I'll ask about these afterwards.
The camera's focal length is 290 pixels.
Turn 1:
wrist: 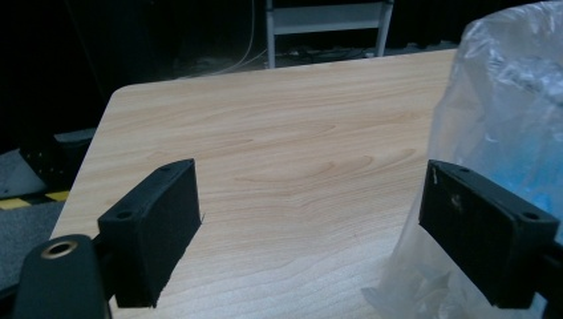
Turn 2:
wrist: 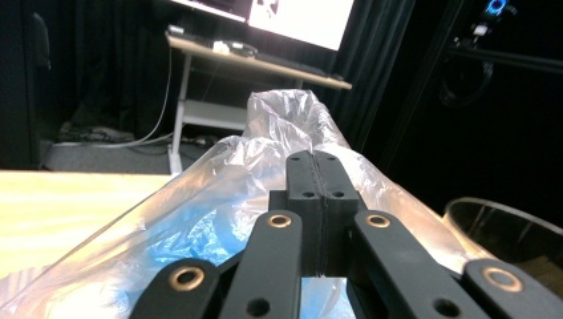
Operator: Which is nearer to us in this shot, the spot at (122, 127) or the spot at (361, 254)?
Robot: the spot at (361, 254)
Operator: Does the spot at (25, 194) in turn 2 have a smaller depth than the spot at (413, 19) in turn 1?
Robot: yep
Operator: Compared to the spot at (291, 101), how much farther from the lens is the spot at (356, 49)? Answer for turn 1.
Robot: 170.1 cm
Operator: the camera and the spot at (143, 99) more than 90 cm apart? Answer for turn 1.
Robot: nope
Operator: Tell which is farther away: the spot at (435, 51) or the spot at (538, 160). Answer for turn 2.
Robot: the spot at (435, 51)
